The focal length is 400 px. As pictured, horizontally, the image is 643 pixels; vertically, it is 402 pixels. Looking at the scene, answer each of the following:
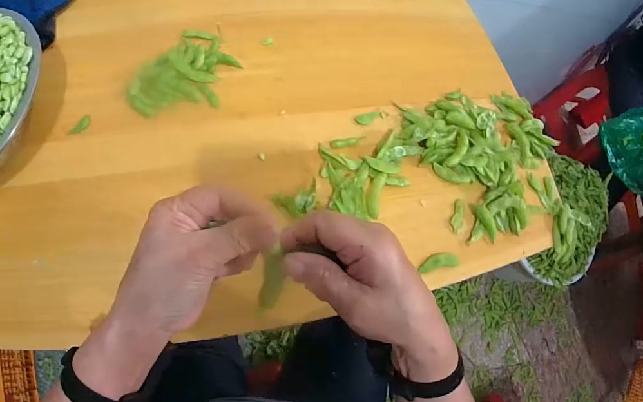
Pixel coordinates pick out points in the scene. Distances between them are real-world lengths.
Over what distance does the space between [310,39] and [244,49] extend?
0.087 metres

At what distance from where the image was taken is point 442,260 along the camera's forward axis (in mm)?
403

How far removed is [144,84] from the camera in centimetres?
38.7

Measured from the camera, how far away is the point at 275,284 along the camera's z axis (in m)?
0.255

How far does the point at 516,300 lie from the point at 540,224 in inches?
36.38

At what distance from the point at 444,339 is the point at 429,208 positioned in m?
0.199

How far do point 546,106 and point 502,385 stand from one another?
1278 mm

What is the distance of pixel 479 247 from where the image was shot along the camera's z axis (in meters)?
0.423

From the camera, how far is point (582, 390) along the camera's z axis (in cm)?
117.7

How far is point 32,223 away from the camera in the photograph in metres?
0.309

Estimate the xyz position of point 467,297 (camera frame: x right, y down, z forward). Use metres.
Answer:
(0.477, 0.320, 1.203)

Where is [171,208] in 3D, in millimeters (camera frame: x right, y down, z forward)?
(-92, 6, 234)

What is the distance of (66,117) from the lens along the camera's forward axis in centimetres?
36.5

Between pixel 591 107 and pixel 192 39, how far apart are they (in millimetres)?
1744

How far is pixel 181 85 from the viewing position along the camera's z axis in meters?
0.398

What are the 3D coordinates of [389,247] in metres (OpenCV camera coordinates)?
(0.040, 0.027, 0.230)

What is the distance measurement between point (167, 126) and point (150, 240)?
0.672 feet

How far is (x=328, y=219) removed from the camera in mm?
240
